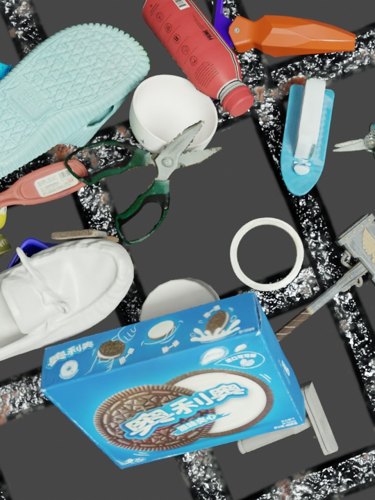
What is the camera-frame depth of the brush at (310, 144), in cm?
78.1
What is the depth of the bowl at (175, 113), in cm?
77.4
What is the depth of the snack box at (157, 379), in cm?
70.6
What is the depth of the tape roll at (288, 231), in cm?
80.8
